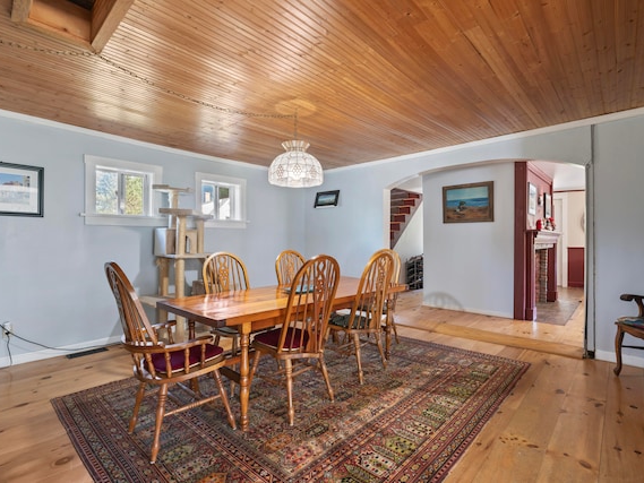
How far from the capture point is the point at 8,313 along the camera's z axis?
300 centimetres

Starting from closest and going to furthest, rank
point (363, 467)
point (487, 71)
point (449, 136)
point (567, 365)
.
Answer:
1. point (363, 467)
2. point (487, 71)
3. point (567, 365)
4. point (449, 136)

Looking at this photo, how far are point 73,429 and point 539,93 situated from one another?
3798 mm

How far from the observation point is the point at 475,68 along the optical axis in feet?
7.01

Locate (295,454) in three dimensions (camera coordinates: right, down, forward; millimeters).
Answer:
(-126, 1043, 1645)

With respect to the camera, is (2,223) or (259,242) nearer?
(2,223)

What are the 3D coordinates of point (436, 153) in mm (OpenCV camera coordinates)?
(1408, -1084, 4086)

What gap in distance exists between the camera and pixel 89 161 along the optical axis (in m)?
3.42

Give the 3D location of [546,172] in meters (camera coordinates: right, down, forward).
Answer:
(3.65, -1.12, 5.38)

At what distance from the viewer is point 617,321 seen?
101 inches

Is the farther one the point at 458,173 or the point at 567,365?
the point at 458,173

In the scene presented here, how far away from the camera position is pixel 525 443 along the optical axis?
1707 millimetres

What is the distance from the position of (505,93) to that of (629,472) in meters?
2.39

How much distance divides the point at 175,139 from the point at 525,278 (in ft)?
14.9

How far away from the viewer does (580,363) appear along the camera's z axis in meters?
2.85

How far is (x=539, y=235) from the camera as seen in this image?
15.2 ft

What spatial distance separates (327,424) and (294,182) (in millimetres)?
1736

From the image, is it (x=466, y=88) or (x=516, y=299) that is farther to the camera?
(x=516, y=299)

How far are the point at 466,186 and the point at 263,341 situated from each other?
12.6ft

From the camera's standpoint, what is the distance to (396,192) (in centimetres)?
706

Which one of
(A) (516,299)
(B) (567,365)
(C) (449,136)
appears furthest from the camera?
(A) (516,299)

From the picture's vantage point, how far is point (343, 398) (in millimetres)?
2224

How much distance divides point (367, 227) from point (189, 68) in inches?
125
